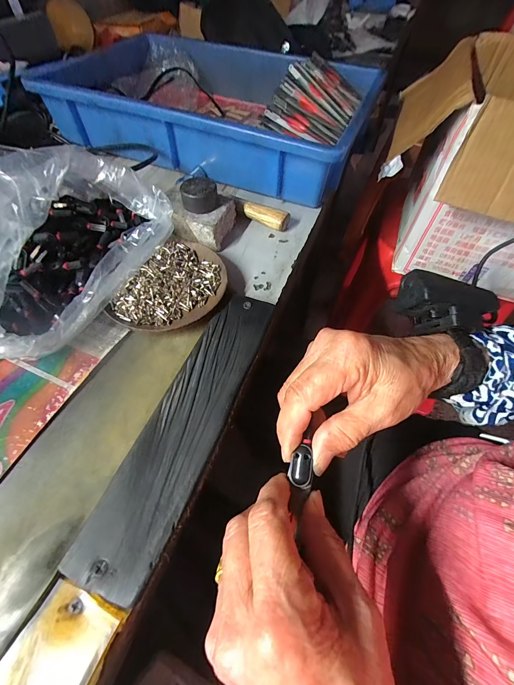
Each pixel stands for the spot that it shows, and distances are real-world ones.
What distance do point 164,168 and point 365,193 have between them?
2.911 feet

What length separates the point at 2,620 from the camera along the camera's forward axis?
6.07 inches

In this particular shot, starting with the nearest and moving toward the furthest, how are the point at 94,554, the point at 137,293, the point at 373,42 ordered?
1. the point at 94,554
2. the point at 137,293
3. the point at 373,42

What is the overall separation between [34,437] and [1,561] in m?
0.071

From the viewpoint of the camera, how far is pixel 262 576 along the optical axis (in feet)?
0.390

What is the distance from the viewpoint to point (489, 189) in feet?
1.082

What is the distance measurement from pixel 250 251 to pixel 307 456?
0.764ft

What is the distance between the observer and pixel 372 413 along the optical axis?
0.569 ft

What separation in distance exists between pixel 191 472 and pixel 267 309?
148 mm

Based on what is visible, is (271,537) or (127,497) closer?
(271,537)

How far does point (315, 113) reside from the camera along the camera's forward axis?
1.287 feet

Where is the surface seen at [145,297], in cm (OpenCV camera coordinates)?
(-9.9, -4.0, 26.4)

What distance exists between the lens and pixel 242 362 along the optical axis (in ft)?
0.798

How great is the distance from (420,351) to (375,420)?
0.190 feet

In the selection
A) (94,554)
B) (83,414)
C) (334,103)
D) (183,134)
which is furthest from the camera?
(334,103)

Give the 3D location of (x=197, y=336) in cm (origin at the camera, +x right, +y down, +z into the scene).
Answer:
(-5.2, -0.5, 26.0)

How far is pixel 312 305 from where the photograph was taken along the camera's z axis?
3.720 feet

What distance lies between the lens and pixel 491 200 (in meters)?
0.331

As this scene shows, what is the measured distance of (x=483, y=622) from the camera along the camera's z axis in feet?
0.504

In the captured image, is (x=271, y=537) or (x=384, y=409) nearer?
(x=271, y=537)

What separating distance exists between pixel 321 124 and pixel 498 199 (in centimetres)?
23.4

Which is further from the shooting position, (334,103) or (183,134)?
(334,103)

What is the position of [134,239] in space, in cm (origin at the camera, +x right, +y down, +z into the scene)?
(-12.0, -10.0, 29.0)
